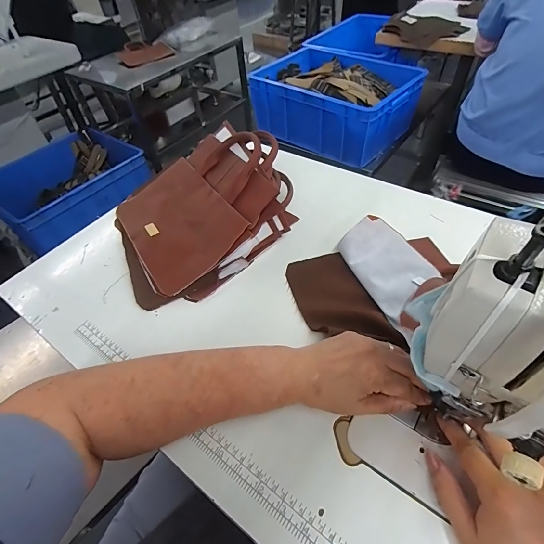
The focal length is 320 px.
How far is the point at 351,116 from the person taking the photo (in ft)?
3.18

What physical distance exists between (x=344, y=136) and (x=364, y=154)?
8.6 cm

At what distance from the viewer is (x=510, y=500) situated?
0.770 ft

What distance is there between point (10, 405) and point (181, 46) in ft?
6.47

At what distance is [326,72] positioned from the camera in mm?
1076

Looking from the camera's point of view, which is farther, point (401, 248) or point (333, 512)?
point (401, 248)

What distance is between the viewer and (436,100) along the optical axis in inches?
55.59

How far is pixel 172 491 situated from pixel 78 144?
68.04 inches

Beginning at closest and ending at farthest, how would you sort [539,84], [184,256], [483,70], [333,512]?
[333,512]
[184,256]
[539,84]
[483,70]

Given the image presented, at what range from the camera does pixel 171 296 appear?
440mm

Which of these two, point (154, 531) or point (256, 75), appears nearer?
point (154, 531)

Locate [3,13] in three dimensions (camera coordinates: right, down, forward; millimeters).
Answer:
(-957, -923, 1145)

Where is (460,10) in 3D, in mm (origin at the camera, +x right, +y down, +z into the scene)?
(716, -992, 1219)

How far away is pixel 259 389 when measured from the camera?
0.995 ft

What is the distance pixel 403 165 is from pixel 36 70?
166.0 cm

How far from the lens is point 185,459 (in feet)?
1.03

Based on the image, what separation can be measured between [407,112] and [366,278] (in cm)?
91.3

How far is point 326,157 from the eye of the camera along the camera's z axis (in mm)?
1113

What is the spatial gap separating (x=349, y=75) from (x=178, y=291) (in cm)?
99.7

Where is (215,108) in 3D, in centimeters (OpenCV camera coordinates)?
(-46.0, -134.0, 263.2)

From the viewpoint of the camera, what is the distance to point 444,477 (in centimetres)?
27.8

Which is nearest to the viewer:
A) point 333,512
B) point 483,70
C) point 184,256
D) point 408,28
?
point 333,512

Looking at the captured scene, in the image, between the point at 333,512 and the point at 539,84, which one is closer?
the point at 333,512
